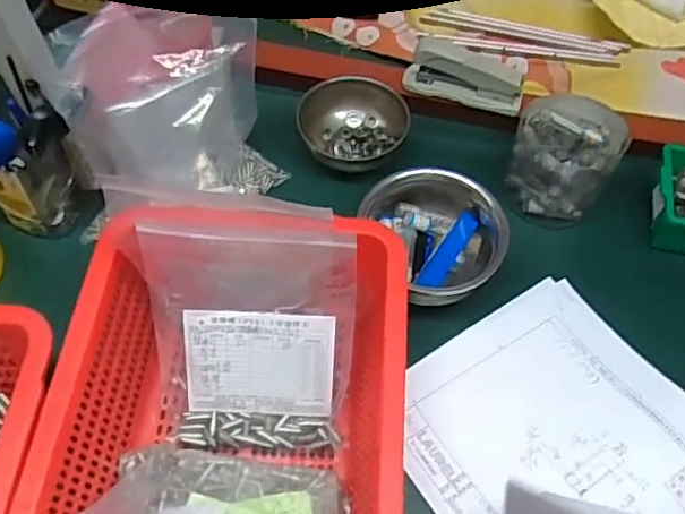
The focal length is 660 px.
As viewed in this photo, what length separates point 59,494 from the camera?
431mm

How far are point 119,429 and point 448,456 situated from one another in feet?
0.808

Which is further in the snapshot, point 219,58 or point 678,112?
point 678,112

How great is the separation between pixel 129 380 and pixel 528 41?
552mm

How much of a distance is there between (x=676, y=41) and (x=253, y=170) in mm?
504

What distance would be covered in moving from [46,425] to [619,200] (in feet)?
1.938

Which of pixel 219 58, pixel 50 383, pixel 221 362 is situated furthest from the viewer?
pixel 219 58

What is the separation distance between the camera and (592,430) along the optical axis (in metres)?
0.508

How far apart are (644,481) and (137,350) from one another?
39.4 cm

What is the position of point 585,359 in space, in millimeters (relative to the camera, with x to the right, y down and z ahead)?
(205, 87, 549)

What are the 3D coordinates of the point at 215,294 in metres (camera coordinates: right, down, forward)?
(-0.091, 0.027, 0.488)

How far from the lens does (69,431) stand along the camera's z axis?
442mm

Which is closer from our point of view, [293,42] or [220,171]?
[220,171]

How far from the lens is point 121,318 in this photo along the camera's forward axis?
50.0cm

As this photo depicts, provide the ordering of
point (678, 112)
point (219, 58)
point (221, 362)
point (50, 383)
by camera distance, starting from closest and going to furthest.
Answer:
point (50, 383), point (221, 362), point (219, 58), point (678, 112)

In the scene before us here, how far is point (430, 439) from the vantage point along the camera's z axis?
52.2 centimetres

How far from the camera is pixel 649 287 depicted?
0.726m

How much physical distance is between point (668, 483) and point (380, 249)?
0.276 meters

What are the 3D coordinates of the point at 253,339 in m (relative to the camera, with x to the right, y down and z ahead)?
(-0.065, 0.060, 0.493)

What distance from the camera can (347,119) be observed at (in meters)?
0.668

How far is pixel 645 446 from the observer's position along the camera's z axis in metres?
0.491

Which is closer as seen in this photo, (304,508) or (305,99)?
(304,508)

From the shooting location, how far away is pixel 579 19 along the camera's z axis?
2.435 feet
